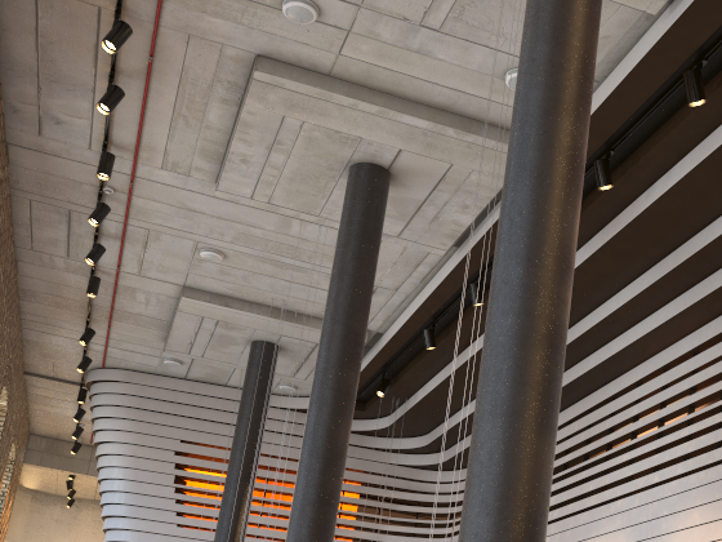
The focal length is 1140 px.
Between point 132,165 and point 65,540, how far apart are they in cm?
1975

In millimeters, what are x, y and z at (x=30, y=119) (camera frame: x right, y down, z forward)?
(-2946, -1327, 10703)

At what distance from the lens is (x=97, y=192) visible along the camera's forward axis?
11.9 metres

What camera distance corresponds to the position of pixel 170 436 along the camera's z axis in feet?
57.0

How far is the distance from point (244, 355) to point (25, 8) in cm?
731

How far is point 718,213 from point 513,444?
5327 millimetres

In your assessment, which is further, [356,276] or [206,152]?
[206,152]

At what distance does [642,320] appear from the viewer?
1125 cm

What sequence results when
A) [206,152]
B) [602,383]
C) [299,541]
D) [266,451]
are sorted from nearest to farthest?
[299,541] → [206,152] → [602,383] → [266,451]

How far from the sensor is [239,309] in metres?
14.0

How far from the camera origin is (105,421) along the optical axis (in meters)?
17.5

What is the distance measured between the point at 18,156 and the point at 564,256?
301 inches

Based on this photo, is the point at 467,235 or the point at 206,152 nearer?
the point at 206,152

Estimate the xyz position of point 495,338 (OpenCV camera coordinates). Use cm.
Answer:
(59, 30, 500)

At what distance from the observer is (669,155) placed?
9.04 m

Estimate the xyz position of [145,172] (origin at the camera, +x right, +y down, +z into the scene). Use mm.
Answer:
(-2056, -922, 11300)

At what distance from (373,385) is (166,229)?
15.6 ft

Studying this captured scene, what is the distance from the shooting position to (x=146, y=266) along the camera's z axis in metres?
13.6

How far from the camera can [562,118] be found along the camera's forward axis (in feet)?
17.6

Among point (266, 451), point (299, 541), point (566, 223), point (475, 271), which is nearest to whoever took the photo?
point (566, 223)

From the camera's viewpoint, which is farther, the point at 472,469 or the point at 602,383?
the point at 602,383

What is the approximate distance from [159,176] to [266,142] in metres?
1.69

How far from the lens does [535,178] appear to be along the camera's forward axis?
5.24 m
